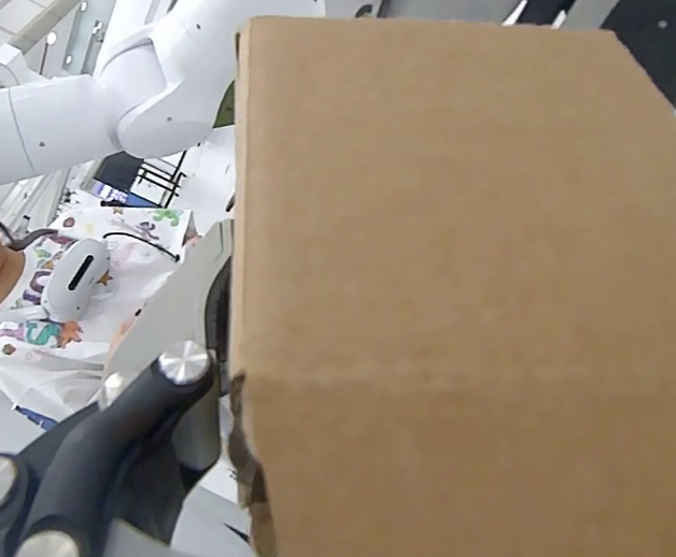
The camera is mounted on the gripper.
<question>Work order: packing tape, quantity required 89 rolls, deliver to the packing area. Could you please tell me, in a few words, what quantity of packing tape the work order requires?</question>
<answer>89 rolls</answer>
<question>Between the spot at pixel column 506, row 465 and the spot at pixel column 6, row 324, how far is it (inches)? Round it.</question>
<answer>38in</answer>
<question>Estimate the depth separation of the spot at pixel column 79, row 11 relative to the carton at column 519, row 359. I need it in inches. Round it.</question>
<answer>214in</answer>
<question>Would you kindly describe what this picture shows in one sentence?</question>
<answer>A dark jointed gripper is beside a large brown cardboard box, with a white robot arm and a person in a colourful patterned white top in the background.</answer>
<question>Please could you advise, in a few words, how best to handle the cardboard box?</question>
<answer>Grip opposite sides gently, avoiding crushing it.</answer>
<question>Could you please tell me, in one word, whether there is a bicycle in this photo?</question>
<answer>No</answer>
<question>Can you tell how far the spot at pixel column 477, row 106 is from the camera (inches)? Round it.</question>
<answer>4in</answer>
